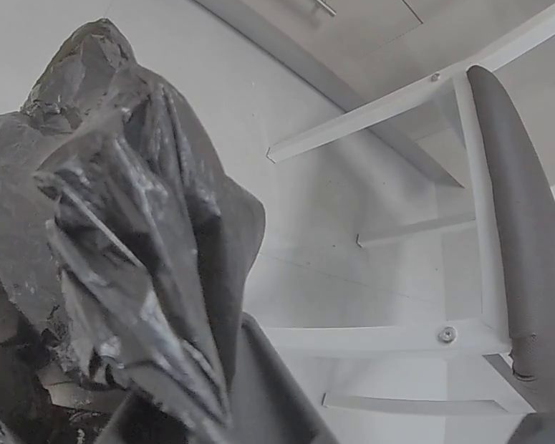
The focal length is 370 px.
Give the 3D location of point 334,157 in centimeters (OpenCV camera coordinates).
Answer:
(14.2, -15.6, 91.7)

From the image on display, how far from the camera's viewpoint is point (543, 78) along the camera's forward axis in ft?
2.420

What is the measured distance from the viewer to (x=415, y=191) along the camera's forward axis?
1.251 m

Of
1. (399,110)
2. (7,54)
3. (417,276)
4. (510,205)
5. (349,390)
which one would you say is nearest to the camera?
(510,205)

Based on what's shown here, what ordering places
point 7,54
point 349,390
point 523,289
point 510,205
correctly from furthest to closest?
point 349,390
point 7,54
point 510,205
point 523,289

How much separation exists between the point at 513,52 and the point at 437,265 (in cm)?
94.6

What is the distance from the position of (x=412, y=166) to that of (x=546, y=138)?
0.446 meters

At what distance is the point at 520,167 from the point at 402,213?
79.4 cm

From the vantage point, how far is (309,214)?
80.6 centimetres

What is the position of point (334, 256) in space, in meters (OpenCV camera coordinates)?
(0.127, 0.077, 0.846)

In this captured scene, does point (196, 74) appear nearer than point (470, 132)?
No

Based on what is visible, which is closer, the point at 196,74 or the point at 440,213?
the point at 196,74

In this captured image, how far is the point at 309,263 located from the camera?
0.779m

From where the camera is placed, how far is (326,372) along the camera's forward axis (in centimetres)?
76.6

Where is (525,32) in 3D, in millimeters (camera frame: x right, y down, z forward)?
(331, -218, 397)

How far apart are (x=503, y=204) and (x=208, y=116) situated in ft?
1.633

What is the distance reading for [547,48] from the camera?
65.3 cm

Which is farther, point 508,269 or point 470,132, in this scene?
point 470,132

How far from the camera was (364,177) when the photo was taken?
100.9cm

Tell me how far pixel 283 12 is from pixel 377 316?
28.88 inches

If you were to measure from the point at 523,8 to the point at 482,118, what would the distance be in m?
0.409

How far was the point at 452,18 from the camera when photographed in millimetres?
611

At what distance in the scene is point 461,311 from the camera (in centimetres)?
121.7
